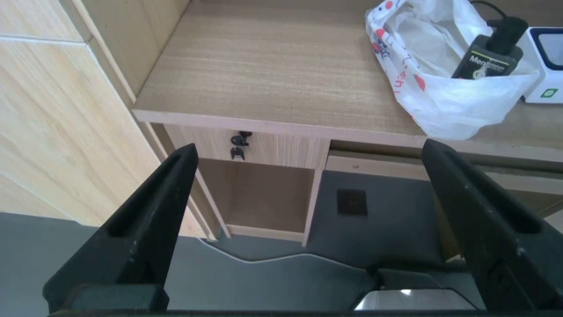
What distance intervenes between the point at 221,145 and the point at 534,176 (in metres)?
0.535

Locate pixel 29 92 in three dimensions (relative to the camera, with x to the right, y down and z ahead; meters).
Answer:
(-0.387, -0.110, 0.443)

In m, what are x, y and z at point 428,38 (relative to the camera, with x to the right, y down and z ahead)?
(0.273, -0.232, 0.530)

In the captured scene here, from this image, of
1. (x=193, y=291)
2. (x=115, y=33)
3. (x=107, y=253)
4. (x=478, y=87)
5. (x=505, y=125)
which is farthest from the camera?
(x=193, y=291)

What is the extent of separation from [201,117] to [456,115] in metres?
0.352

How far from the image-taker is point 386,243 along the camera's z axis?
1.032m

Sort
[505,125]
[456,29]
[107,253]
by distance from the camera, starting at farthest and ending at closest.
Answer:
1. [456,29]
2. [505,125]
3. [107,253]

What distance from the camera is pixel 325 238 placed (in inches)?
41.04

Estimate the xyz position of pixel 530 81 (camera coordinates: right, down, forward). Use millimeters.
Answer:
(329, -109, 380)

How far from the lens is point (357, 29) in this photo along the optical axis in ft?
1.825

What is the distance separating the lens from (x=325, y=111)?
440mm

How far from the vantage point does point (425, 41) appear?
527mm

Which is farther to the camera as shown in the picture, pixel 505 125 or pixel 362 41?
pixel 362 41

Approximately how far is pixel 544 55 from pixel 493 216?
51.0 centimetres

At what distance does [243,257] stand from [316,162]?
60.8 centimetres

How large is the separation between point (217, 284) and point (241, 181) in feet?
1.143

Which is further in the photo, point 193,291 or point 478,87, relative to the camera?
point 193,291

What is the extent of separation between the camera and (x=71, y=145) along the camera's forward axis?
0.556m

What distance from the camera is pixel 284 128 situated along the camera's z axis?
433 mm

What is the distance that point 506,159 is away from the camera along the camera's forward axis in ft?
1.577

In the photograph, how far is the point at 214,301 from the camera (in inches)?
36.62

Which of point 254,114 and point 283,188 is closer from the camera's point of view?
point 254,114

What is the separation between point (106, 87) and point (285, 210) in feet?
2.188
